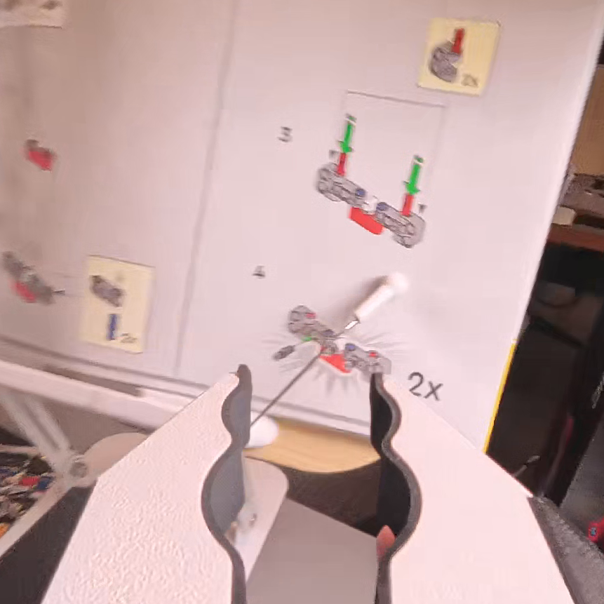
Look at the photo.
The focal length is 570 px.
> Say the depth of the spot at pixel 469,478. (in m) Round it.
About 0.09 meters from the camera.
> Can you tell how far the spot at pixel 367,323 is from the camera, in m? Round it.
About 0.23 meters.
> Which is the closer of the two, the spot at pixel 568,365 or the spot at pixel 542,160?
That would be the spot at pixel 542,160.
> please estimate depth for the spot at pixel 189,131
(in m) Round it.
Around 0.24 meters.
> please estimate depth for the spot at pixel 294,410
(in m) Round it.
It's about 0.23 meters away.
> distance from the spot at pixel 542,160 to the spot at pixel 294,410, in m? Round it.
The distance is about 0.13 meters.
